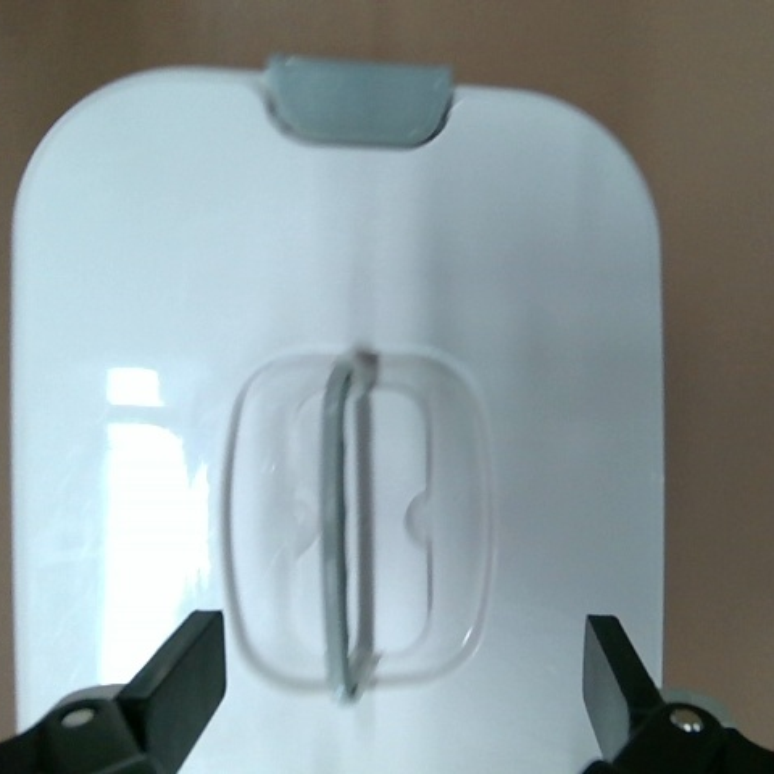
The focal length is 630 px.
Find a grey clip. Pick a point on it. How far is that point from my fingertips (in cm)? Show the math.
Where the fingertips would meet: pixel (406, 630), depth ≈ 16.4 cm
Grey clip: pixel (328, 100), depth ≈ 20.8 cm
Forward = object depth - fingertip depth = 20.8 - 16.4 = 4.4 cm
Right of the fingertips ≈ -2.9 cm
Down from the fingertips ≈ -16.0 cm
Straight-line distance = √(forward² + right² + down²) = √(4.4² + (-2.9)² + (-16.0)²) = 16.8 cm
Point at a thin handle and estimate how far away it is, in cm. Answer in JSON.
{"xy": [352, 370], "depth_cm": 21.2}
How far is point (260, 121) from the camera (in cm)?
21.0
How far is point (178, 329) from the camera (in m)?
0.208
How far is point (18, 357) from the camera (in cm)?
20.1
